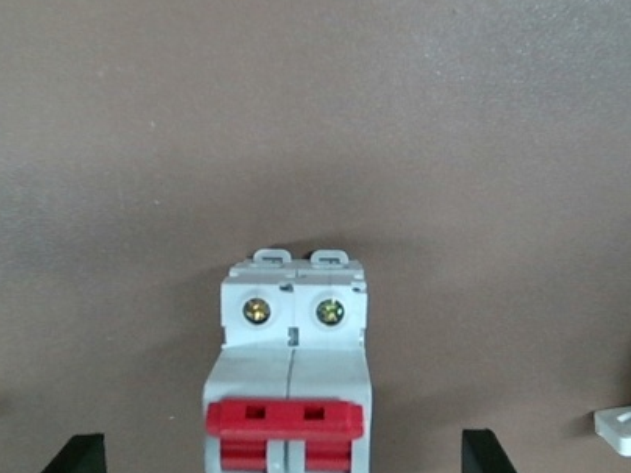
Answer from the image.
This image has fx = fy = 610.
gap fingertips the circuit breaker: 5 centimetres.
